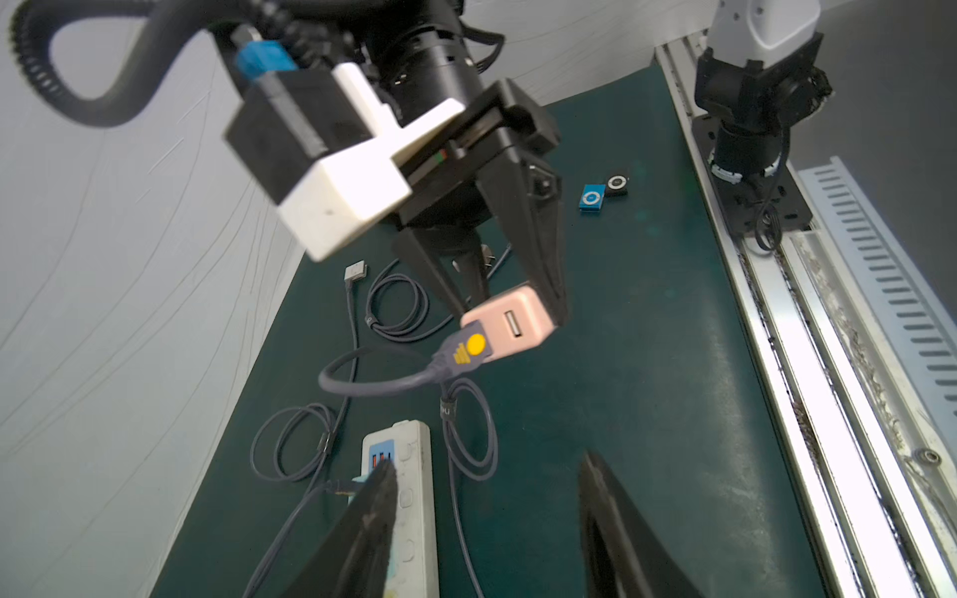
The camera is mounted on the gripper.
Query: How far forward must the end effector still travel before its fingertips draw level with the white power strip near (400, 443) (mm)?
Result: In the pointing direction, the distance still to close between the jaws and the white power strip near (400, 443) is 201mm.
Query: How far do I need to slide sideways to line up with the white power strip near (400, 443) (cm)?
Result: The lateral move that lines the hand up with the white power strip near (400, 443) is 8.2cm left.
